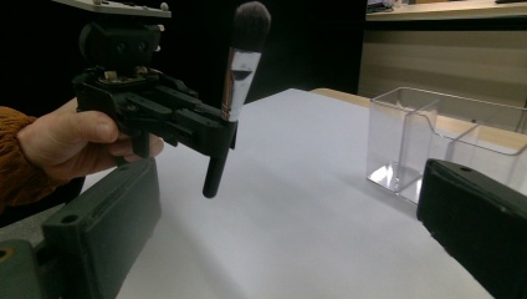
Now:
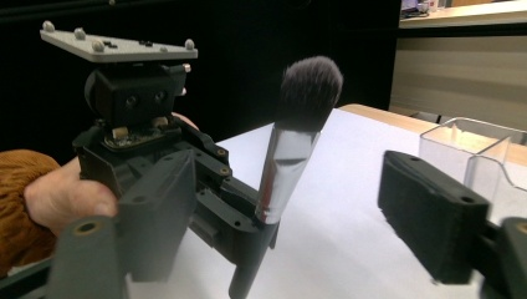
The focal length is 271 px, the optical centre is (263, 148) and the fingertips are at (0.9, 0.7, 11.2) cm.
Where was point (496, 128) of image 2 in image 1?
[429, 94]
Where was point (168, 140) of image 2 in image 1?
[149, 83]
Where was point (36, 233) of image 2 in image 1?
[31, 171]
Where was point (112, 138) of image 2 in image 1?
[105, 78]
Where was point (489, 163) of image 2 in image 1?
[420, 118]
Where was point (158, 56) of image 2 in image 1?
[141, 12]
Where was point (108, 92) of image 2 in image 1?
[103, 38]
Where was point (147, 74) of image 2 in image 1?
[132, 27]
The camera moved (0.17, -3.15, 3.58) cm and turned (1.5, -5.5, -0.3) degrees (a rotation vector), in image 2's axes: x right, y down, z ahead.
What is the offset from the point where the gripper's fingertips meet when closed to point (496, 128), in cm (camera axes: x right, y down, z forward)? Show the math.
In image 1: (429, 94)
Lens distortion: small
With the camera's turn undone = (429, 94) rotated by (-1.5, 5.5, 0.3) degrees = (466, 99)
Disparity in x = 466 − 496 = -30 px
Pixels from centre = 466 − 263 = 203 px
Depth = (focal length × move right − pixels from centre × move ahead) ÷ disparity = (271 × 0.17 − 203 × 3.58) ÷ (-30) = (46.07 − 726.74) ÷ (-30) = -680.67 ÷ (-30) = 22.7 cm
Right of the camera ≈ 19.8 cm
Down from the camera ≈ -1.7 cm
From the fingertips = (right, down, depth) − fingertips = (19.8, -1.7, 22.7) − (0.9, 0.7, 11.2) = (18.9, -2.4, 11.5) cm
Is that point where the fingertips would close? no
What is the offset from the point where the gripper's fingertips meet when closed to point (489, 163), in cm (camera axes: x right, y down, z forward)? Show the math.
In image 1: (420, 118)
Lens distortion: small
With the camera's turn undone = (420, 118) rotated by (-1.5, 5.5, 0.3) degrees = (457, 124)
Disparity in y = 124 − 163 = -39 px
Pixels from centre = 124 − 148 = -24 px
Depth = (focal length × move down − pixels from centre × move ahead) ÷ disparity = (271 × (-3.15) − (-24) × 3.58) ÷ (-39) = (-853.65 − (-85.92)) ÷ (-39) = -767.73 ÷ (-39) = 19.7 cm
Right of the camera ≈ 16.6 cm
Down from the camera ≈ 1.1 cm
From the fingertips = (right, down, depth) − fingertips = (16.6, 1.1, 19.7) − (0.9, 0.7, 11.2) = (15.7, 0.4, 8.5) cm
Is that point where the fingertips would close? no
